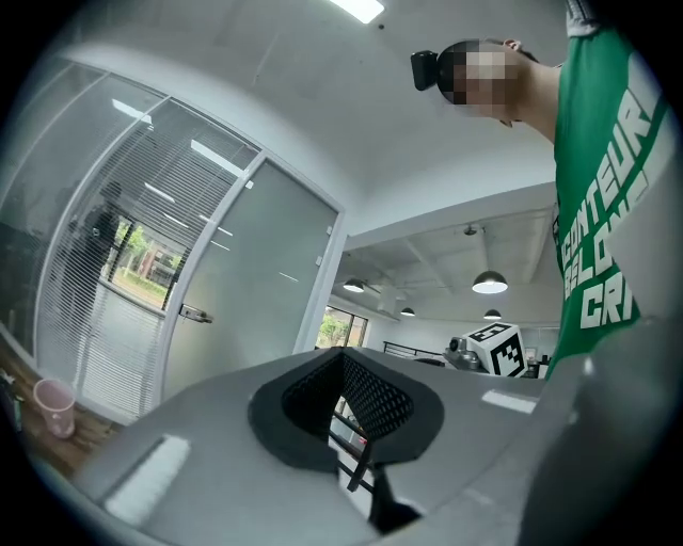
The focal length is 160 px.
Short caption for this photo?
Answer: Fisheye gripper view of an office
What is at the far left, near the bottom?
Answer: It is a pinkish, translucent plastic cup.
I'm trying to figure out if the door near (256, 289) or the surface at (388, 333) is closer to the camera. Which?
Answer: That's the door near (256, 289).
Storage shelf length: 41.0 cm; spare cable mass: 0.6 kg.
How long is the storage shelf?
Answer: The storage shelf is 41.0 cm long.
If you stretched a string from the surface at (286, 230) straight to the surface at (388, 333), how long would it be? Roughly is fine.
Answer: ~6.7m
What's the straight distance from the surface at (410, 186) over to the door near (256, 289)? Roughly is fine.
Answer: Just about 1.6m.
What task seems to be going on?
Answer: Someone wearing a head-mounted device seems to be using or recording with a gripper camera, but the exact task isn't clear.
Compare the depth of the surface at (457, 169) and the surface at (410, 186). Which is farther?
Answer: The surface at (410, 186) is deeper.
